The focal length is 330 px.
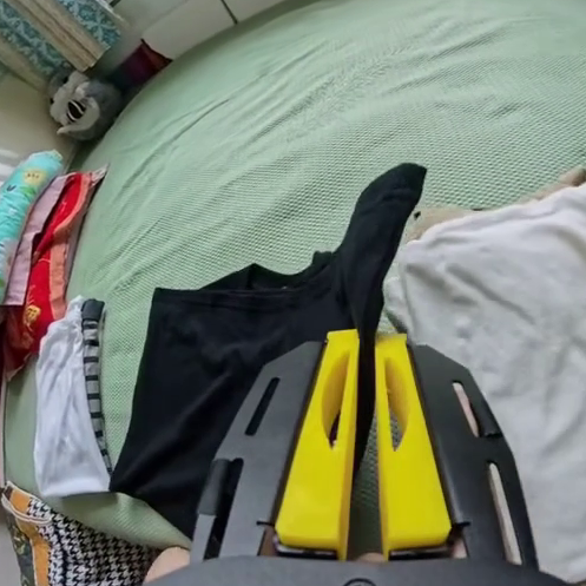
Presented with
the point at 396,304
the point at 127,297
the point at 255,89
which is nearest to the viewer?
the point at 396,304

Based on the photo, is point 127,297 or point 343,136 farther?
point 127,297

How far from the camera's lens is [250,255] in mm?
503

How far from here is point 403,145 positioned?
439mm

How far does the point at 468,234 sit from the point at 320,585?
25.5 cm

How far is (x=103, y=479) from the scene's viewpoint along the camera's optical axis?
516 mm

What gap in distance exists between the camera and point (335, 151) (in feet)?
1.643

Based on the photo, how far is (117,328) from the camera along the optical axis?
2.064 feet

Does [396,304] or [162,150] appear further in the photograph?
[162,150]

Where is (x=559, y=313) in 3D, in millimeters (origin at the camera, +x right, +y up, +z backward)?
(189, -8, -185)

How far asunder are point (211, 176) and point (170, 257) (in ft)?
0.592

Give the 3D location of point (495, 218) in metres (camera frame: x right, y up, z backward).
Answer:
(0.159, 0.066, -0.231)

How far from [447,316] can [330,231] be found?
24.3cm

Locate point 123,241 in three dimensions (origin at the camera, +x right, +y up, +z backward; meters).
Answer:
(-0.409, 0.131, -0.758)

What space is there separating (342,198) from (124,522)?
27.20 inches

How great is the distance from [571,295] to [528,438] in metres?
0.112

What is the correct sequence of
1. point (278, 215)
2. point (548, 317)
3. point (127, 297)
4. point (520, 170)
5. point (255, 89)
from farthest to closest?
point (255, 89), point (127, 297), point (278, 215), point (520, 170), point (548, 317)

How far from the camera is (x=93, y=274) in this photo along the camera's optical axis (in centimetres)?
79.9

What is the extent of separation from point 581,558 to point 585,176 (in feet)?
1.095

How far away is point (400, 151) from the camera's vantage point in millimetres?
437

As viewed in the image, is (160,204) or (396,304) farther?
(160,204)

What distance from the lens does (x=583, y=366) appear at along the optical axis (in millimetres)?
170

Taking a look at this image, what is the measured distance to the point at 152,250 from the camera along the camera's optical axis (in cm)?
65.2
